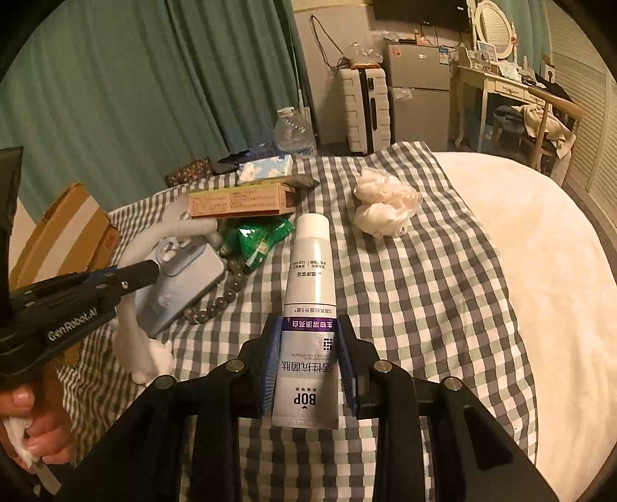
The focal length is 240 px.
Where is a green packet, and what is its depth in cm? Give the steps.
Position in the image: (251, 238)
Edges: (236, 220), (268, 251)
Size in the image = √((268 - 236)² + (251 - 220)²) = 45 px
Real size ≈ 4.4 cm
Distance = focal length × real size / size in the image = 240 × 4.4 / 45 = 23.5 cm
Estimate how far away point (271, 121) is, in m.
1.635
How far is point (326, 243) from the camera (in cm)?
12.5
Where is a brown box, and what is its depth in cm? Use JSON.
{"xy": [268, 199], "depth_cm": 20.5}
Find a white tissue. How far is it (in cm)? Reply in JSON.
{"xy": [393, 202], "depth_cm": 18.8}
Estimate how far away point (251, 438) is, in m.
0.132
